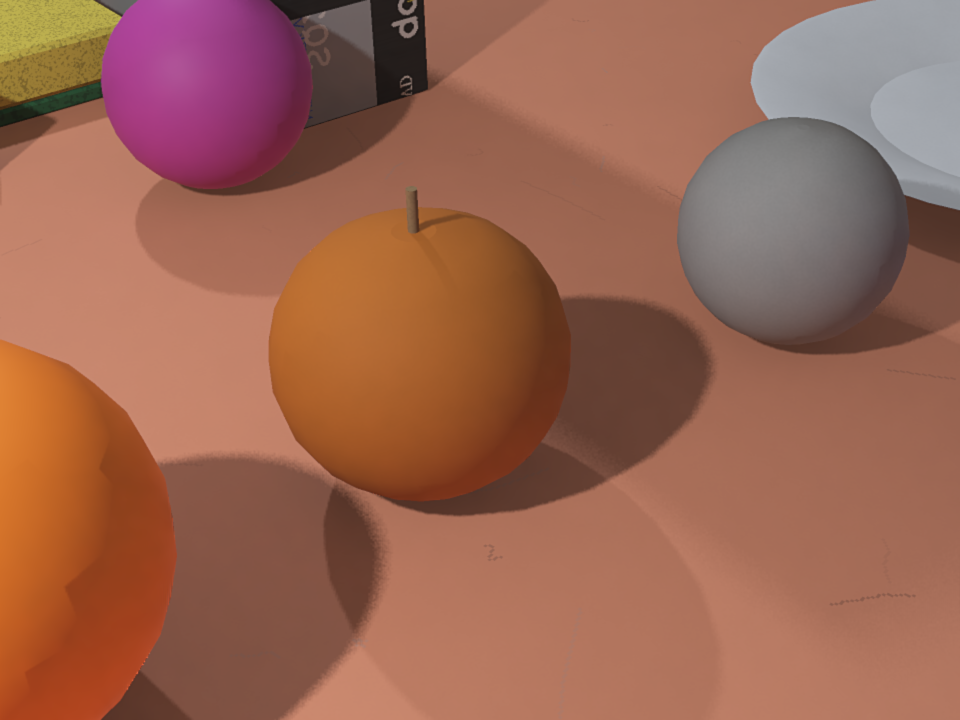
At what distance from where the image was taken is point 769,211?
13.28 inches

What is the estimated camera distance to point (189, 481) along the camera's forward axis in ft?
1.088

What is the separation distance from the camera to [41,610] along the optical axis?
0.732 feet

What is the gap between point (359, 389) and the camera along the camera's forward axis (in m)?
0.286

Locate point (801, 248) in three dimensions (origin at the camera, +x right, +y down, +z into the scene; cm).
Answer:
(7.8, -2.7, 33.6)

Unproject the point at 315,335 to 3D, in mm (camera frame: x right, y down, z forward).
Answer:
(-35, -5, 291)

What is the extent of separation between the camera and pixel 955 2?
54.7 cm

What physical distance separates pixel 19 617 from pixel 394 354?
9.4 cm

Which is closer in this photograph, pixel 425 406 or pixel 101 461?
pixel 101 461

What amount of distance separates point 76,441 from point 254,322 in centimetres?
15.5

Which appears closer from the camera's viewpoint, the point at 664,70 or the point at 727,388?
the point at 727,388

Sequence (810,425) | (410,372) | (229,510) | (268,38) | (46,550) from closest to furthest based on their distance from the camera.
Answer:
1. (46,550)
2. (410,372)
3. (229,510)
4. (810,425)
5. (268,38)

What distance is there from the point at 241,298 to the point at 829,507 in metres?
0.178

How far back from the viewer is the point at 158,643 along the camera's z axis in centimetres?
28.8

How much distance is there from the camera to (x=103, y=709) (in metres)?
0.247

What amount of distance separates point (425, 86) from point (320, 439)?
0.827 ft

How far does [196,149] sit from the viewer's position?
0.423 meters
